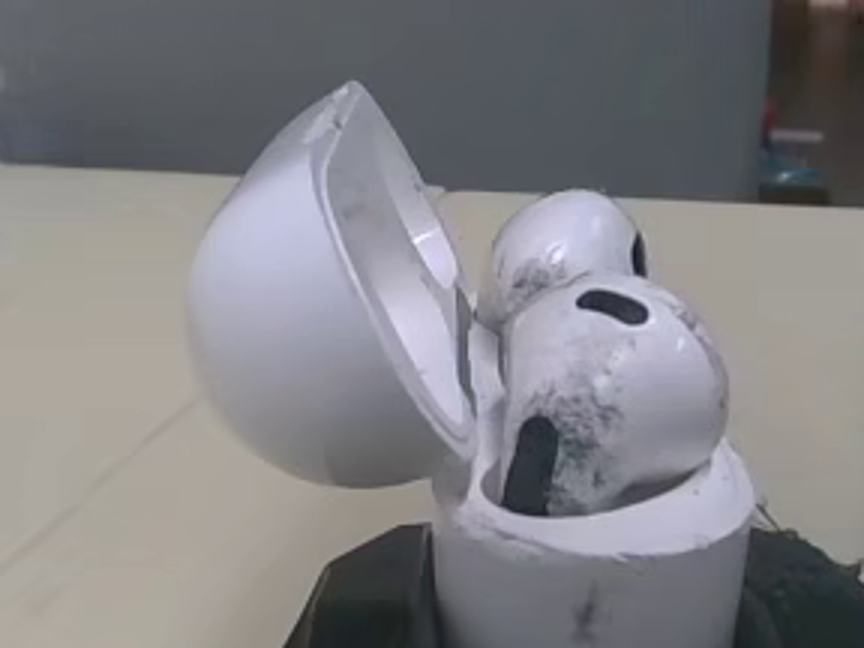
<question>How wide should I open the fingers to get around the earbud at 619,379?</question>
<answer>1.3 cm</answer>
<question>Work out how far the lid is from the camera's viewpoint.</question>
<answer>7.0 cm</answer>
